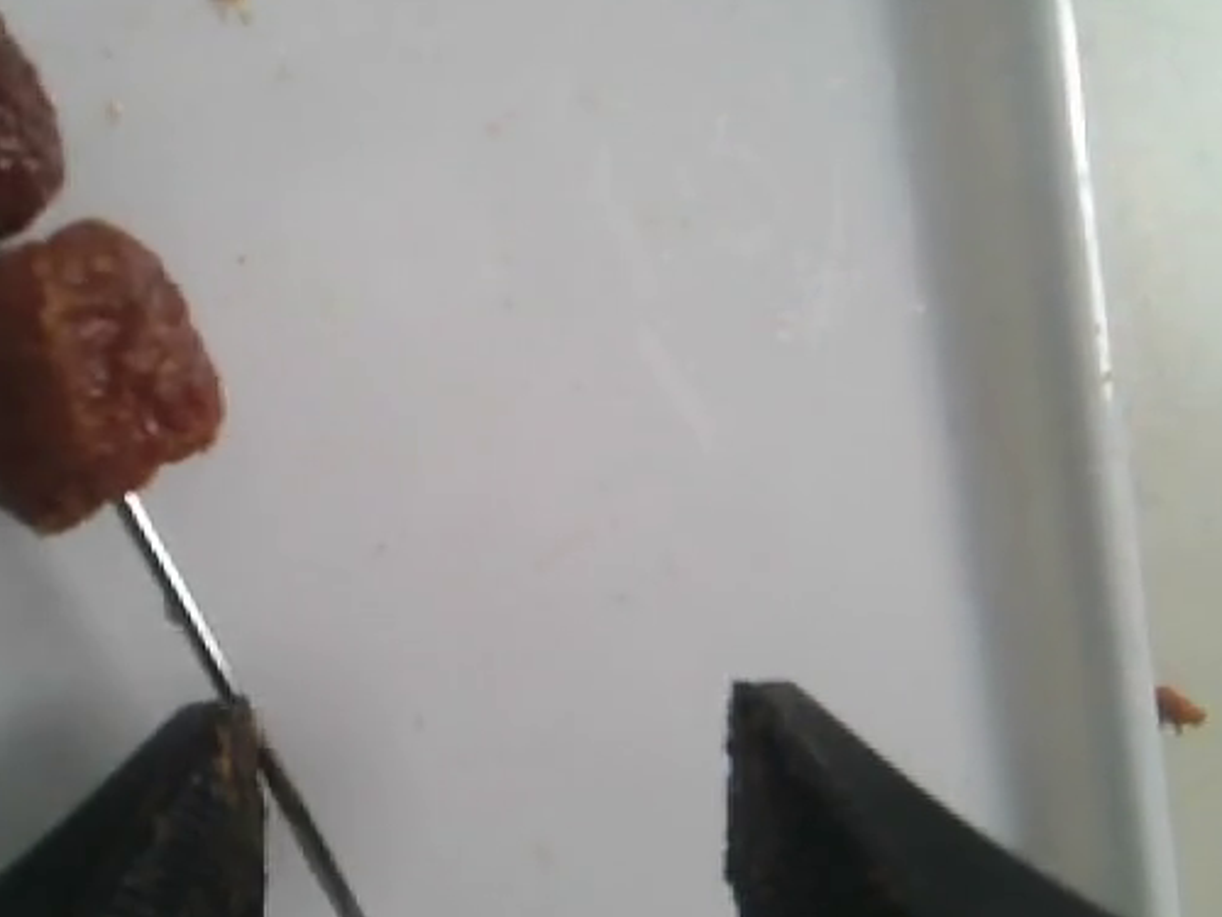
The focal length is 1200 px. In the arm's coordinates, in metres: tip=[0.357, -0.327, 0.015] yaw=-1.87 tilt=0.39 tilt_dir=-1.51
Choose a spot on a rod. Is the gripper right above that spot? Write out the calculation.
Rod: at (186, 619)
Where the gripper would land: (409, 684)
Offset right in the picture ≈ -0.025 m
Offset up in the picture ≈ 0.011 m
Picture right, in the arm's axes = (cos(yaw), sin(yaw)) = (cos(-1.87), sin(-1.87)) = (-0.295, -0.956)
Picture up, in the arm's axes = (-sin(yaw), cos(yaw)) = (0.956, -0.295)
Move = offset right * picture right + offset up * picture up = -0.025 * (-0.295, -0.956) + 0.011 * (0.956, -0.295) = (0.018, 0.021) m
Target = tip + move = (0.357, -0.327) + (0.018, 0.021) = (0.375, -0.306) m
Distance to move = sqrt(0.018^2 + 0.021^2) = 0.028 m
Lined up (within 0.02 m)? 0.028 >= 0.02, so no
